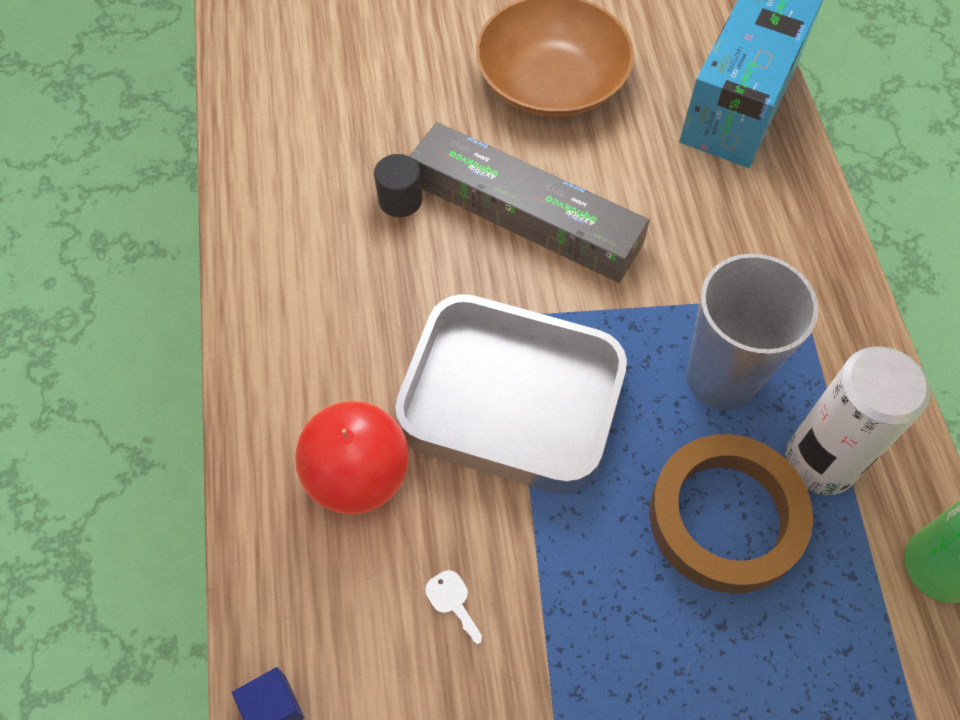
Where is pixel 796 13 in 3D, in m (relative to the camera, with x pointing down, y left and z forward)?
(-0.291, -0.266, 0.810)

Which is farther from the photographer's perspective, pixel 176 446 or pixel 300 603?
pixel 176 446

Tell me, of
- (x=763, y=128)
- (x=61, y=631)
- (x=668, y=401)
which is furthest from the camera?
(x=61, y=631)

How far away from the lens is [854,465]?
2.090ft

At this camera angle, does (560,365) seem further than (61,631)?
No

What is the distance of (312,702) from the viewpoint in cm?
63.0

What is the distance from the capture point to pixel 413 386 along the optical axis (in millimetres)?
717

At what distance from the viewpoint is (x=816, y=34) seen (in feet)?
5.702

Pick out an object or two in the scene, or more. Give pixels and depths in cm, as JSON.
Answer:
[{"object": "cup", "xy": [750, 317], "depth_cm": 70.6}]

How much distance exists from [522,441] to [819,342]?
24.9 centimetres

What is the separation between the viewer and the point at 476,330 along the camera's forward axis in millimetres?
753

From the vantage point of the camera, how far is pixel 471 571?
26.36 inches

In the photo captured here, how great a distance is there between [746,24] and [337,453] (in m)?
0.495

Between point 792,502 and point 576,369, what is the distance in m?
0.183

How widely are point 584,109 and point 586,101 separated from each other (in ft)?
0.133

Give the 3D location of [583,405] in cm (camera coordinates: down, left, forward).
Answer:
(3.4, -7.8, 72.3)

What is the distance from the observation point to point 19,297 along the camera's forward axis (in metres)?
1.482

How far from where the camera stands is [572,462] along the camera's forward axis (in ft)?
2.303
